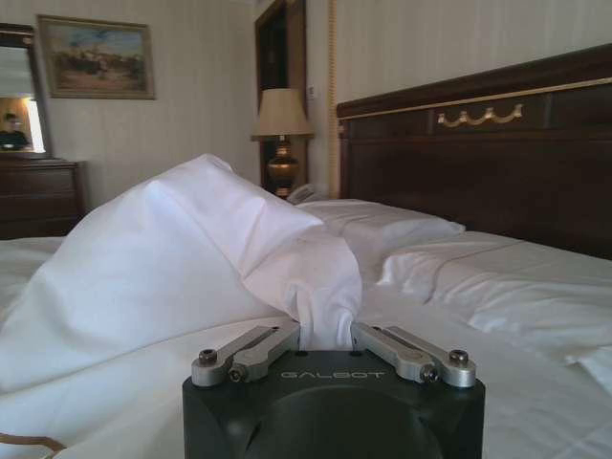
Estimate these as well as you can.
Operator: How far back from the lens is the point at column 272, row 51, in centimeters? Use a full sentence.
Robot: The point at column 272, row 51 is at a depth of 345.3 centimeters.
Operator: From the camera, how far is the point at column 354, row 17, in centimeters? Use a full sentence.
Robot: The depth of the point at column 354, row 17 is 199.6 centimeters.
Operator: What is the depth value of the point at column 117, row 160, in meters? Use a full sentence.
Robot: Looking through the camera, the point at column 117, row 160 is about 3.288 meters away.
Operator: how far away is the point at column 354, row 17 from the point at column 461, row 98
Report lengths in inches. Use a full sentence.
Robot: Going straight from the point at column 461, row 98 to the point at column 354, row 17 covers 38.7 inches.
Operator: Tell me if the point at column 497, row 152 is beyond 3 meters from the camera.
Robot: No.
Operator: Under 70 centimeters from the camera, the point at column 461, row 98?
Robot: No.
